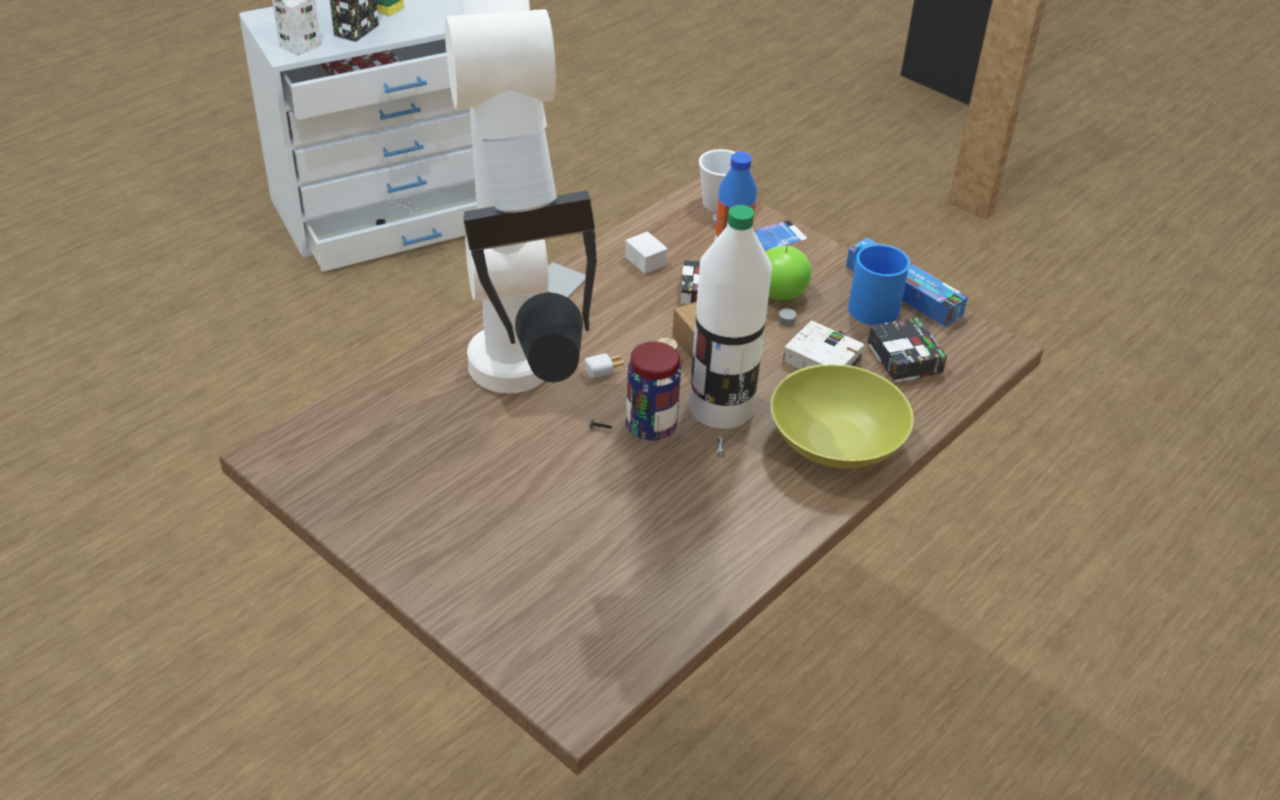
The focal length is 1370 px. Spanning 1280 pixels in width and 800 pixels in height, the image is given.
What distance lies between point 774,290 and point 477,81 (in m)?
0.785

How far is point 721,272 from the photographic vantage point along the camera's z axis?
1642 millimetres

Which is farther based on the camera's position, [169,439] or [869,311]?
[169,439]

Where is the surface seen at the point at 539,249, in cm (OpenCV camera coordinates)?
(-12.6, -18.9, 171.9)

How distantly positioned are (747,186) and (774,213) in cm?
19.6

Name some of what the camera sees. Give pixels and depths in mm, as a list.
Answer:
- mug (878,283): 1920 mm
- tile (564,280): 2016 mm

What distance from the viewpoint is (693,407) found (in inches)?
71.03

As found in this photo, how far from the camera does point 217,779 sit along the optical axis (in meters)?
2.441

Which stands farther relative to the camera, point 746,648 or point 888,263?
point 746,648

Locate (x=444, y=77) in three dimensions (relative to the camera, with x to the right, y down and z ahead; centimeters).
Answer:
(-48.2, -79.6, 337.4)

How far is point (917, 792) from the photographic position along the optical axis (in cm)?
247.3

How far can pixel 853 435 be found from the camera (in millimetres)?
1790

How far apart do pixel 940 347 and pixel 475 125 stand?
0.709 meters

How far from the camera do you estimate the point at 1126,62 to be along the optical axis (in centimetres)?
457.2

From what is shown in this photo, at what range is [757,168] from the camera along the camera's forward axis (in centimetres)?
400.3

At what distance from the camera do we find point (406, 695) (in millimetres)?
2589

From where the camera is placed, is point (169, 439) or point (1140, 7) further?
point (1140, 7)

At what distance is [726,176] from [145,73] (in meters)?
2.921
